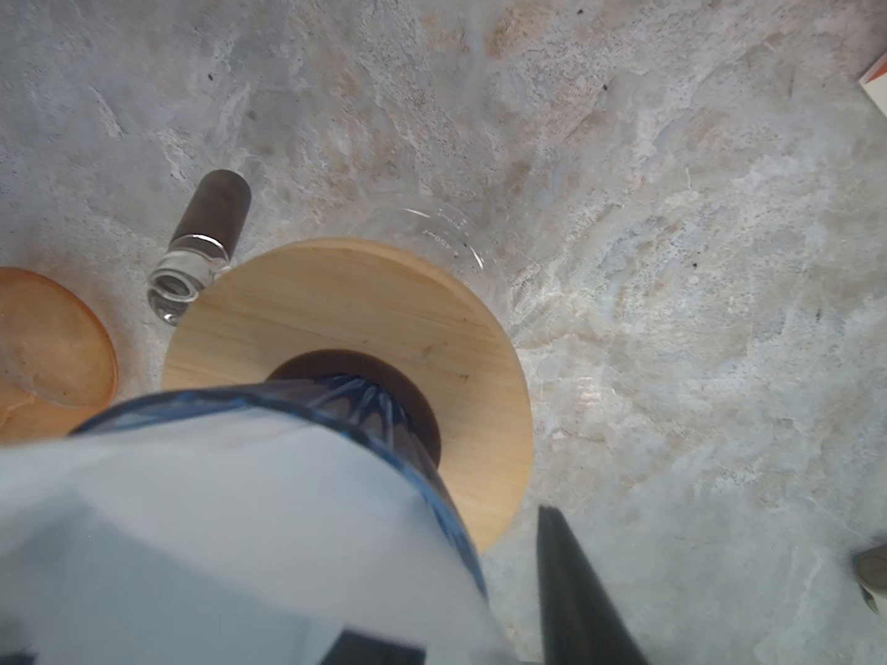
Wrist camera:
Prompt: Lateral offset, tool tip to the round wooden collar at (327, 293)? Measure in cm.
Response: Should be 4.3cm left.

Prompt: how far do the fingers have to go forward to get to the round wooden collar at (327, 293)
Measure in cm.
Response: Around 4.6cm forward.

